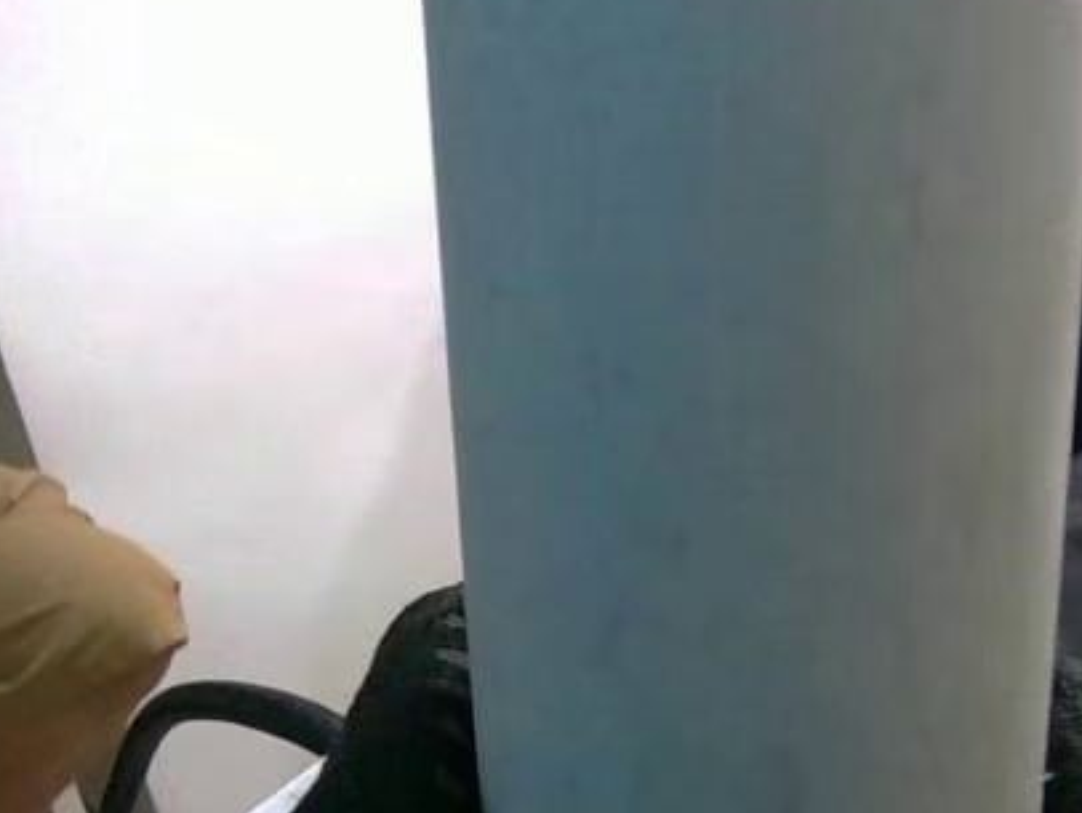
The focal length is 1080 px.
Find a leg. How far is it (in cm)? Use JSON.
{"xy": [766, 534], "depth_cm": 5.3}
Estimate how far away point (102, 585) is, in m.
0.931
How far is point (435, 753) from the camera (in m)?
0.067
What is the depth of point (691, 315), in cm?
5.2
